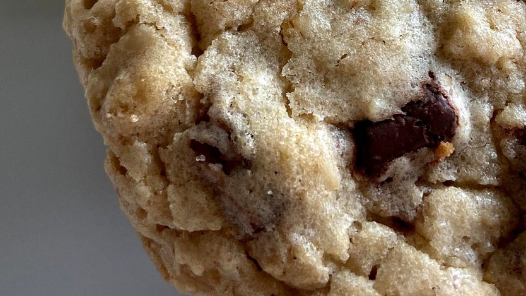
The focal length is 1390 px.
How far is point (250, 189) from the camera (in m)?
0.154
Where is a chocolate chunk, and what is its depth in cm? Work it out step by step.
Pixel: (405, 131)
Edges: (356, 165), (451, 102)
Apparent span = sqrt((451 - 356)^2 + (165 - 102)^2) = 114 px
Actual span ≈ 1.3 cm
Distance from the camera = focal length * actual span / apparent span = 1390 * 1.3 / 114 = 15.9 cm
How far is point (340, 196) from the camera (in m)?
0.157
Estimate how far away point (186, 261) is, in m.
0.158
